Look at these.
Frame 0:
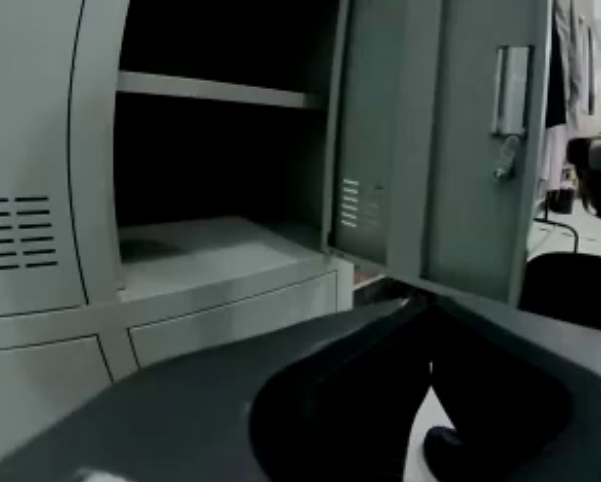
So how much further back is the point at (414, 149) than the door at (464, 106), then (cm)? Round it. Roughly 6cm.
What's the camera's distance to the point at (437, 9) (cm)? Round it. That's 25cm.
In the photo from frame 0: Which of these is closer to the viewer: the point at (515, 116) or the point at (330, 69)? It looks like the point at (515, 116) is nearer.
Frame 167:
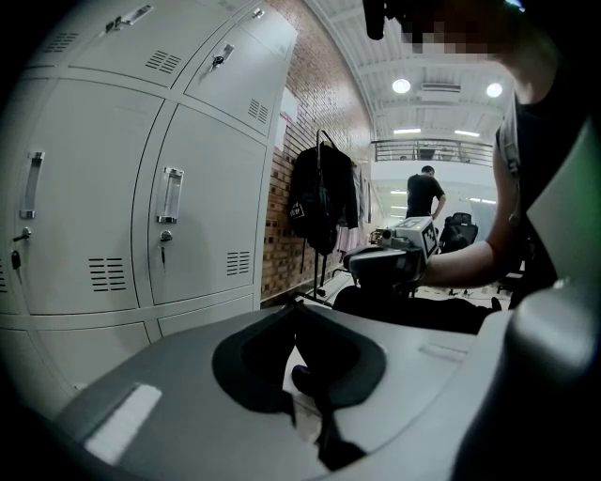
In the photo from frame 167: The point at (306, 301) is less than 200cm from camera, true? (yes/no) Yes
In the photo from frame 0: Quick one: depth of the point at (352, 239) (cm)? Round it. I'd estimate 43cm.
